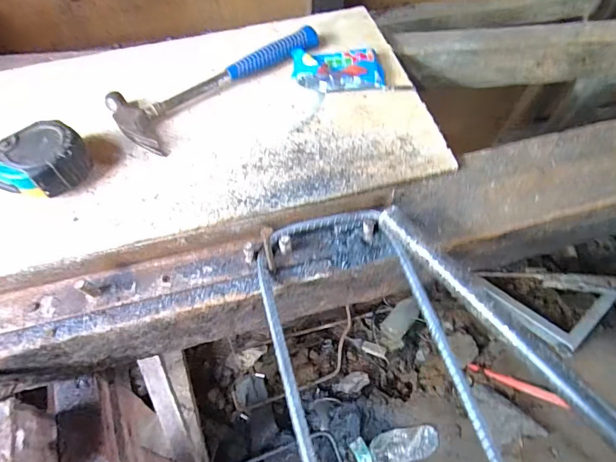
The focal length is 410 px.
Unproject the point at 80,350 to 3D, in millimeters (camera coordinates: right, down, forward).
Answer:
(-211, 111, 394)

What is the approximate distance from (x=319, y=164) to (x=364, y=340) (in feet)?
2.97

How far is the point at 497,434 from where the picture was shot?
1018mm

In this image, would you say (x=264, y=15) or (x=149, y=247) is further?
(x=264, y=15)

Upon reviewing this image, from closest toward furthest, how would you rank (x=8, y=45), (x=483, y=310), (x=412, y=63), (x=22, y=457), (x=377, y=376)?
(x=483, y=310), (x=22, y=457), (x=412, y=63), (x=8, y=45), (x=377, y=376)

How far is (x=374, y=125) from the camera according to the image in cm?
46.8

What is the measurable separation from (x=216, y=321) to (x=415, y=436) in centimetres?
83.5

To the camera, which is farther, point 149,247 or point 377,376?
point 377,376

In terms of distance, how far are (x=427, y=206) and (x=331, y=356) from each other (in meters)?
0.89

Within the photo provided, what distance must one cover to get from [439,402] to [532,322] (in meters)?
0.34

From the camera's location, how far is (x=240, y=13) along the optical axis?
723mm

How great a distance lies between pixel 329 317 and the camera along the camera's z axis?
1.26 meters

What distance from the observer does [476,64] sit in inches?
22.79

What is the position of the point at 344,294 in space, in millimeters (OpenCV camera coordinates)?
(41, 69, 448)

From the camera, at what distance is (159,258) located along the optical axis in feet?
1.29

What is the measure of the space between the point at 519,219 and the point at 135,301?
38.3 cm

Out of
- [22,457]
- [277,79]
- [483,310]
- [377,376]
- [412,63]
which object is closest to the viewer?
[483,310]

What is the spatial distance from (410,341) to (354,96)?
0.89 meters

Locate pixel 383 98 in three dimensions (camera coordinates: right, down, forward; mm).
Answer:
(92, -160, 489)

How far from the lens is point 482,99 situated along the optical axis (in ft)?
3.96

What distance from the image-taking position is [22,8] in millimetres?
622

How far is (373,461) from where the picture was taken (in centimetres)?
100.4
